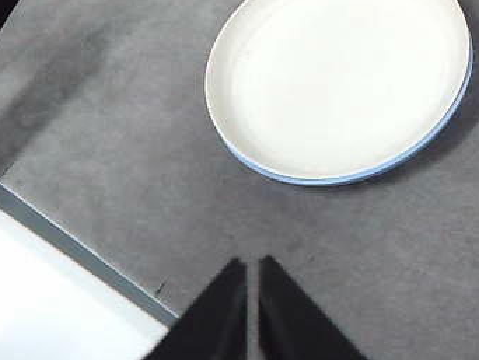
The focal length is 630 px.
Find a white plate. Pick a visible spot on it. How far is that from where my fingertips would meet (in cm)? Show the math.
Where the fingertips would meet: pixel (254, 278), depth ≈ 12.3 cm
White plate: pixel (339, 69), depth ≈ 49.1 cm
Ahead = object depth - fingertip depth = 49.1 - 12.3 = 36.8 cm
Right of the fingertips ≈ 6.9 cm
Down from the fingertips ≈ -7.5 cm
Distance = sqrt(ahead^2 + right^2 + down^2) = sqrt(36.8^2 + 6.9^2 + (-7.5)^2) = 38.2 cm
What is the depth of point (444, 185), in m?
0.416
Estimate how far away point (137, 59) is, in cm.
60.3
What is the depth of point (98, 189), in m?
0.527
